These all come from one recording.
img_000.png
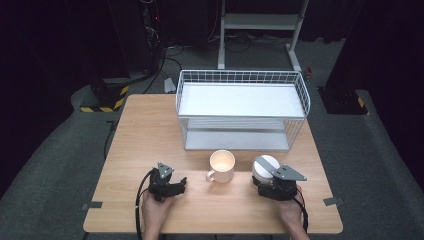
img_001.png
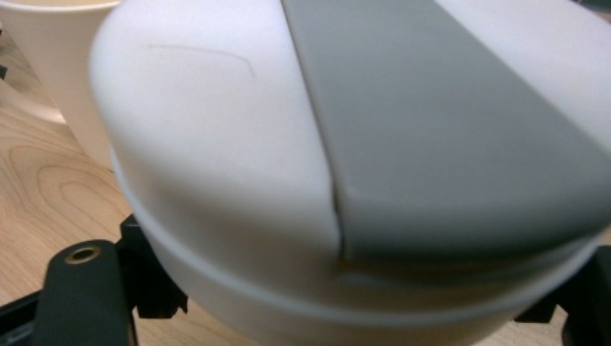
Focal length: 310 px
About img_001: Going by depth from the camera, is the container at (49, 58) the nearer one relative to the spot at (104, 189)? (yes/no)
Yes.
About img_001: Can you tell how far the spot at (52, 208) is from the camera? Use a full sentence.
The spot at (52, 208) appears at a camera distance of 0.161 m.
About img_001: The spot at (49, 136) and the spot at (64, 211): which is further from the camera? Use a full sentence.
Between the spot at (49, 136) and the spot at (64, 211), the greater distance from the camera belongs to the spot at (49, 136).
